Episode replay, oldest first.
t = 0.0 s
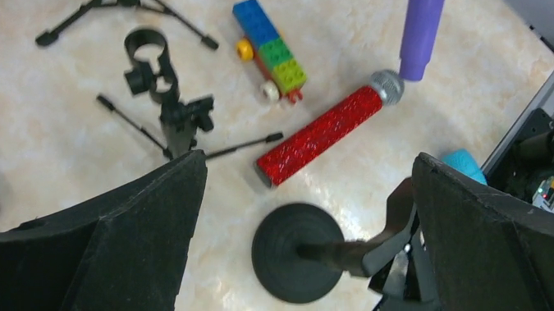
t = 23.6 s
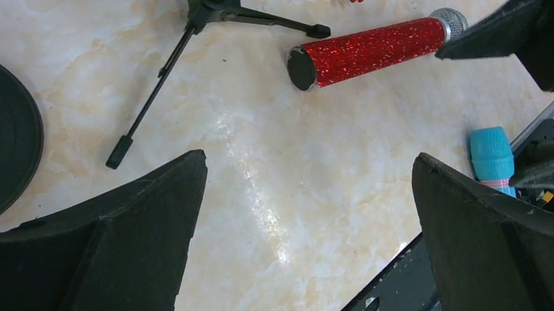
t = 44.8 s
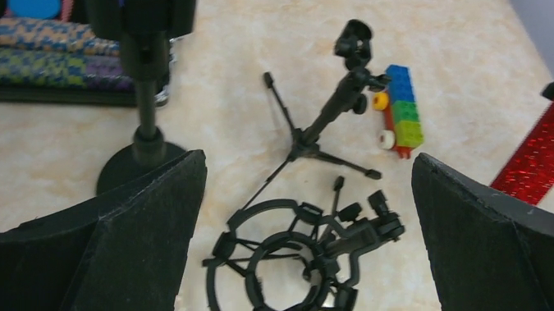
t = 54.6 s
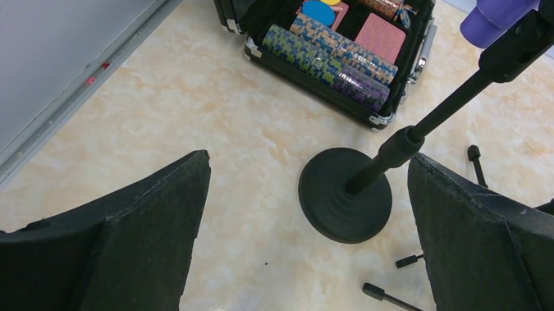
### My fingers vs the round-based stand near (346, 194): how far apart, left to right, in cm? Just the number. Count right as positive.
4.4

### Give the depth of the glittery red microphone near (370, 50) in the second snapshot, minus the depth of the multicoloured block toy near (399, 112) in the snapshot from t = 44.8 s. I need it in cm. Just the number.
-18.0

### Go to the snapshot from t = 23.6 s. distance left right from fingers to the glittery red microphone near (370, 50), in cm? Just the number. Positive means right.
5.9

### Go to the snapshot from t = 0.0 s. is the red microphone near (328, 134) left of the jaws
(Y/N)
N.

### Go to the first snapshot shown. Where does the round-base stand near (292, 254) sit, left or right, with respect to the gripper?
left

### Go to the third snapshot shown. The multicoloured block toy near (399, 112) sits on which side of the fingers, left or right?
right

